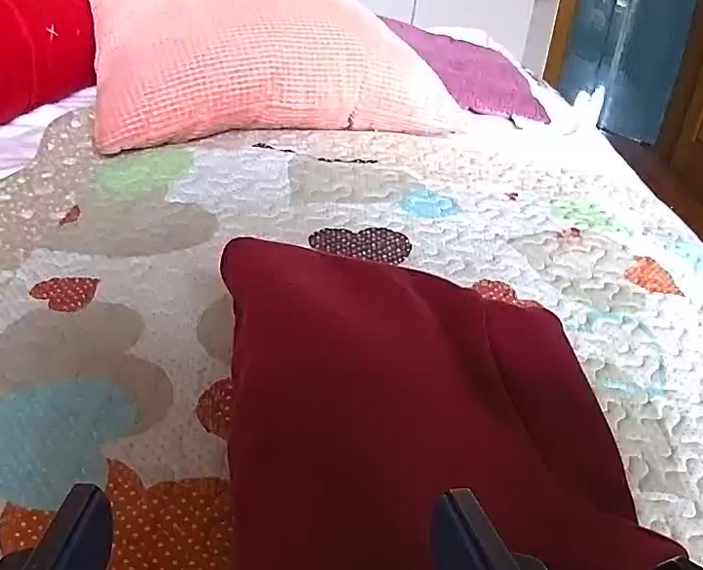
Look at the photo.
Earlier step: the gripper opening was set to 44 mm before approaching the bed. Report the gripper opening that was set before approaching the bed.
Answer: The gripper opening was set to 44 mm.
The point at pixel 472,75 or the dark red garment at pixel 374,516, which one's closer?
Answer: dark red garment
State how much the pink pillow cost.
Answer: Can't tell the price from a photo.
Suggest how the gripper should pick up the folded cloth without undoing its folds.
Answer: Grip all the layers together and lift slowly.
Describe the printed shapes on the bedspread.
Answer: The bedspread is printed with hearts and rounded, cloud-like shapes in several colours.
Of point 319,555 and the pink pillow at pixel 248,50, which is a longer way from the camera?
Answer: pink pillow at pixel 248,50
